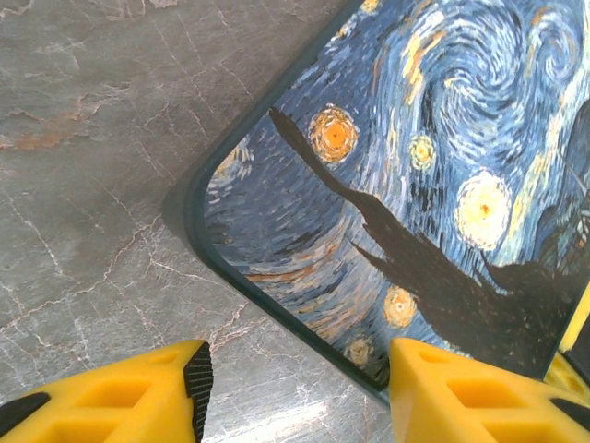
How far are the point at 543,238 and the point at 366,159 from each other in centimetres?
6.7

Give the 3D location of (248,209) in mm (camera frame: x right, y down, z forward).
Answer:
(-9, -3, 80)

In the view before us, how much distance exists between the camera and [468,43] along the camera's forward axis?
9.6 centimetres

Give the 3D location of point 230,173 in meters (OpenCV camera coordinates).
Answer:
(-0.013, -0.010, 0.078)

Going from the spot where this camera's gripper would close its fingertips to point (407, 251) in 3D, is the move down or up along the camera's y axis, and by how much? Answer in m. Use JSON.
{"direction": "up", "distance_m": 0.027}

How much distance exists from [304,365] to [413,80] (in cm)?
13.0

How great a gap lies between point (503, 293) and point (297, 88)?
3.29 inches

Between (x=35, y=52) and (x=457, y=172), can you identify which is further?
(x=35, y=52)

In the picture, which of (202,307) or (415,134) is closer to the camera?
(415,134)

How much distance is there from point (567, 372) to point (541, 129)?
0.10 metres

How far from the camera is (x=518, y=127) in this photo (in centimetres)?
10.3

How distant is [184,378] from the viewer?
0.242 ft

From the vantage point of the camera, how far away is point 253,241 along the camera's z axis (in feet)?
0.26

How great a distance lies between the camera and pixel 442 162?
0.10m

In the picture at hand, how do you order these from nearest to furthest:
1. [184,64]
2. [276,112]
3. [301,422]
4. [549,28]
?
[276,112], [549,28], [184,64], [301,422]

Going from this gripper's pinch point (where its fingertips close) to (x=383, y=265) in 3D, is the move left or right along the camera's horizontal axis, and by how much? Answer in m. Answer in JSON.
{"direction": "right", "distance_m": 0.022}

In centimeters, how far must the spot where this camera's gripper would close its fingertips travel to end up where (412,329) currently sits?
3.1

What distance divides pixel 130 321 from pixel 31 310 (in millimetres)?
32

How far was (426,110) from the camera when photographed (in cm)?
9.2

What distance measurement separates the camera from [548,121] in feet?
0.35

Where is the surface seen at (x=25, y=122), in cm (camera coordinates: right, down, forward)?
(-8.9, -3.4, 12.0)

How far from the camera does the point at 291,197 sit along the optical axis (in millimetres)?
83

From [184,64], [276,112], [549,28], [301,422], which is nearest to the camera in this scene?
[276,112]

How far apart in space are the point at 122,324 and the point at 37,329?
2.7cm

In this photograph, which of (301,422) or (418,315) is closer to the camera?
(418,315)

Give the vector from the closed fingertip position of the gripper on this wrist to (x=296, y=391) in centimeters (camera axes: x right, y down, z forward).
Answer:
(0.2, 4.3, 7.2)

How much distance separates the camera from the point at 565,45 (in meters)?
0.11
